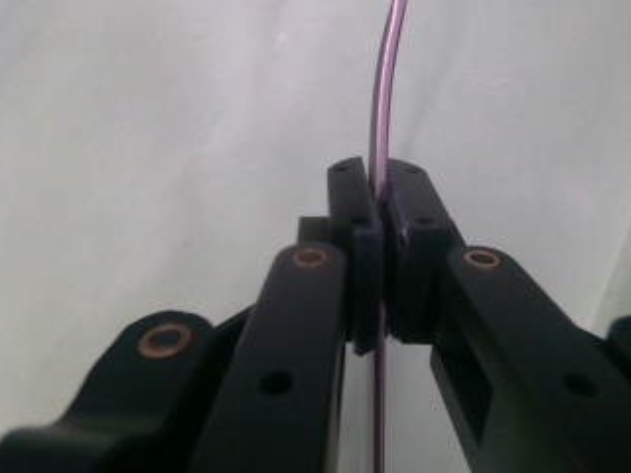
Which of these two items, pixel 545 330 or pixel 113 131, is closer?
pixel 545 330

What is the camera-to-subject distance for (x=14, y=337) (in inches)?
5.58

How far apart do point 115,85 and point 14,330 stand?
88mm

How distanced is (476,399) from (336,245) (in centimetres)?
3.8

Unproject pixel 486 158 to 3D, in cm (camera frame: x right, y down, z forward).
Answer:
(6.5, -2.9, 15.8)

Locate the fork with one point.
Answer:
(385, 89)

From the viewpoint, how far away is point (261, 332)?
0.202ft

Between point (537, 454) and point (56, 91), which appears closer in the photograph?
point (537, 454)

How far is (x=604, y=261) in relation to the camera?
0.509 feet

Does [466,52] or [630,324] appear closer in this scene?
[630,324]

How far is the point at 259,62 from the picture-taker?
0.157m

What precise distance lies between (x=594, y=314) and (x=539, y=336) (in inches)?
4.68

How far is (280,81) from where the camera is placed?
6.17 inches

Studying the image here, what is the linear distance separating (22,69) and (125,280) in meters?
0.082

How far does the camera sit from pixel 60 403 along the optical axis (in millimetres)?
140

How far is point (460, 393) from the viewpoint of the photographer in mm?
74

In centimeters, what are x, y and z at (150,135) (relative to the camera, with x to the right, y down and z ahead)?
(-5.7, -3.5, 15.2)

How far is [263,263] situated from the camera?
0.149 meters

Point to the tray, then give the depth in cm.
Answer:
[123, 148], 15.1 cm
